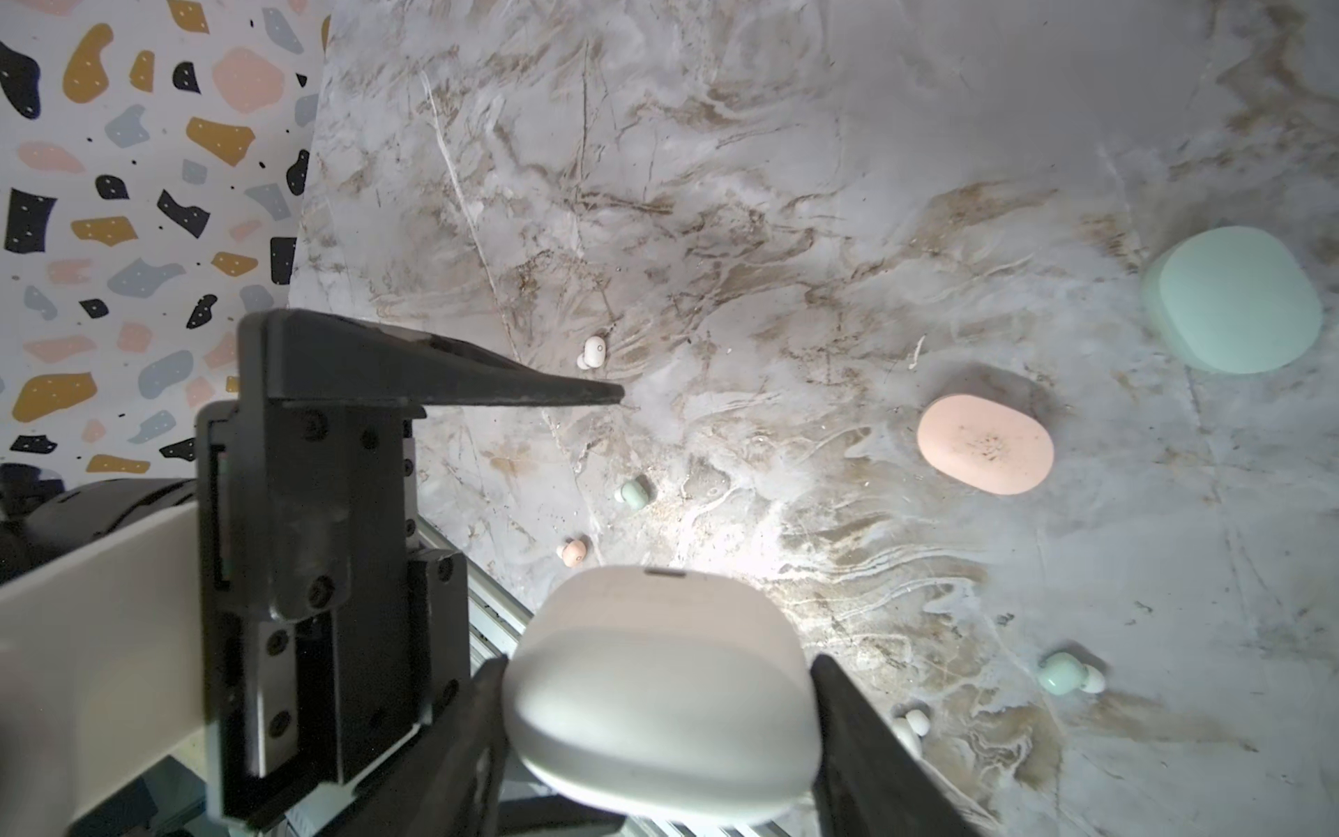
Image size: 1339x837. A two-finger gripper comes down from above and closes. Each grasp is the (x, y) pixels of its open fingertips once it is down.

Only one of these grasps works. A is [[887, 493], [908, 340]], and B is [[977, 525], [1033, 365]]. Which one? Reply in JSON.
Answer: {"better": "B", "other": "slips"}

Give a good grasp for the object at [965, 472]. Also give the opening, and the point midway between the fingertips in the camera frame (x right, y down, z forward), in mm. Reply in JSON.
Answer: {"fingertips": [[951, 494], [1002, 382]], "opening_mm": 62, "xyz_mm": [170, 13, 252]}

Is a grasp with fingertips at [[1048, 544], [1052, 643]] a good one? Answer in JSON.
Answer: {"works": false, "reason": "misses"}

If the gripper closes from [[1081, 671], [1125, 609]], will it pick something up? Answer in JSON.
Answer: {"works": false, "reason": "finger_hits_object"}

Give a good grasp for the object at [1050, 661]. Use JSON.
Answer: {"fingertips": [[1064, 618], [1068, 716]]}

